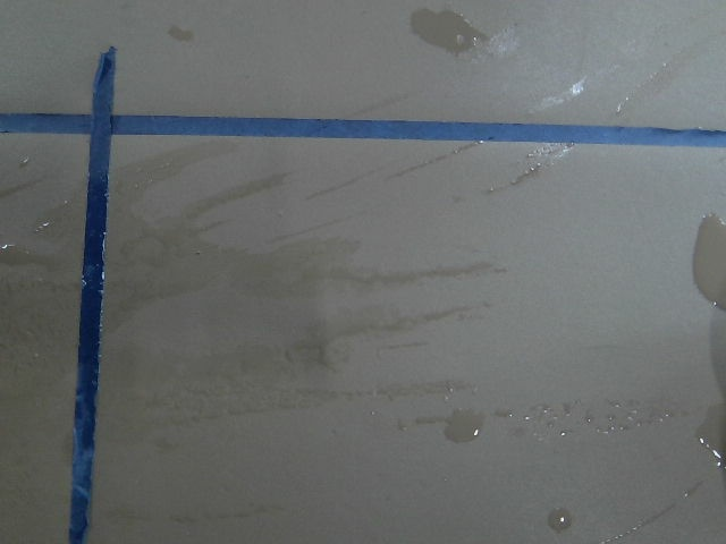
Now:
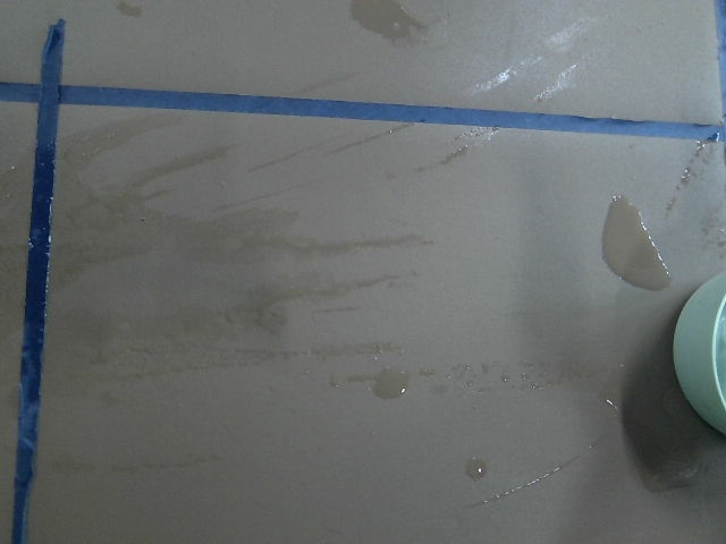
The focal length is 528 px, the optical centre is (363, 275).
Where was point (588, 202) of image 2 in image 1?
[675, 222]
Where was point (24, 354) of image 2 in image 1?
[78, 397]
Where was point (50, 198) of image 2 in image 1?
[103, 233]
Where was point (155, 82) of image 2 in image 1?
[209, 108]
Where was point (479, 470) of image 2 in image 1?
[562, 521]
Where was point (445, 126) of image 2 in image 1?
[515, 144]
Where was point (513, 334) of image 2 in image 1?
[596, 370]
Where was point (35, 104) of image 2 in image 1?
[87, 136]
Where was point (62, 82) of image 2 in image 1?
[114, 111]
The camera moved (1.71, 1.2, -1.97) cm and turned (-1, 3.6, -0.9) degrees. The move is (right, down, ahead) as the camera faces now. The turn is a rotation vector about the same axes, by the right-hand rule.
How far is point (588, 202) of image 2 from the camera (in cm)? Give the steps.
Same point in image 1: (675, 222)
Lens distortion: small
Corrected for the turn = (675, 222) rotated by (1, -3.6, 0.9) degrees = (633, 219)
Disparity in x = 633 - 588 = 45 px
Pixels from centre = 633 - 363 = 270 px
Depth = (focal length × move right - pixels from centre × move ahead) / disparity = (528 × 1.71 - 270 × (-1.97)) / 45 = (902.88 - (-531.9)) / 45 = 1434.78 / 45 = 31.9 cm
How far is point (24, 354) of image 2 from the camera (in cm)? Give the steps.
Same point in image 1: (78, 397)
Lens distortion: small
Corrected for the turn = (78, 397) rotated by (1, -3.6, 0.9) degrees = (33, 387)
Disparity in y = 387 - 354 = 33 px
Pixels from centre = 387 - 275 = 112 px
Depth = (focal length × move down - pixels from centre × move ahead) / disparity = (528 × 1.2 - 112 × (-1.97)) / 33 = (633.6 - (-220.64)) / 33 = 854.24 / 33 = 25.9 cm
